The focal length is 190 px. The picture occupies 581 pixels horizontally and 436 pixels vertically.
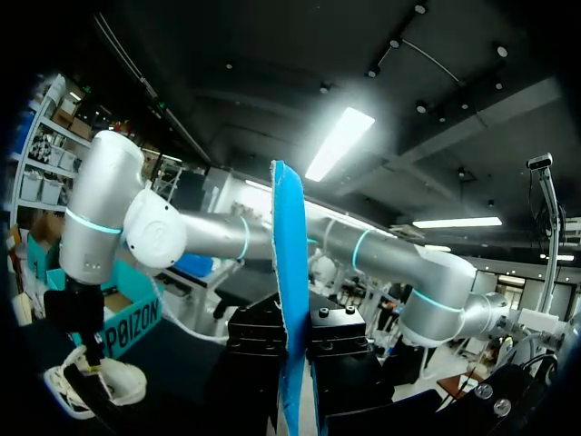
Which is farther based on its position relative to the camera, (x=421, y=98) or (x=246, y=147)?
(x=246, y=147)

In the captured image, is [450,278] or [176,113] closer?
[450,278]

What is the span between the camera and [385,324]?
196.3cm

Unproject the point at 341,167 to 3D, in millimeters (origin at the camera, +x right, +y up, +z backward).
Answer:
(843, 1008, -3340)

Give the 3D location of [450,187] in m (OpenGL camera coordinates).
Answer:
(2.456, 0.559, -2.270)

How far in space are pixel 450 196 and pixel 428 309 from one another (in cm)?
321.6

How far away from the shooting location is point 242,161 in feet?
14.035

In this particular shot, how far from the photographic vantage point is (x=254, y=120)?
2.779m

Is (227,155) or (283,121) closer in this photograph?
(283,121)

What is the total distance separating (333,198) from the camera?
169.70 inches

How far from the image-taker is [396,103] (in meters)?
1.579

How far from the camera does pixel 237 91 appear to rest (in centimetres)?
217.6

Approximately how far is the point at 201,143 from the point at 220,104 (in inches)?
54.92

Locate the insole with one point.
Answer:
(288, 264)

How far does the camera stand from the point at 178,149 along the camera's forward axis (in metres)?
3.737

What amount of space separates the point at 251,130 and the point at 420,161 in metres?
2.849

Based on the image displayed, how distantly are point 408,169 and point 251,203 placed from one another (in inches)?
129.43

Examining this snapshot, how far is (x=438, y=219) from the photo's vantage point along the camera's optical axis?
3.369 m
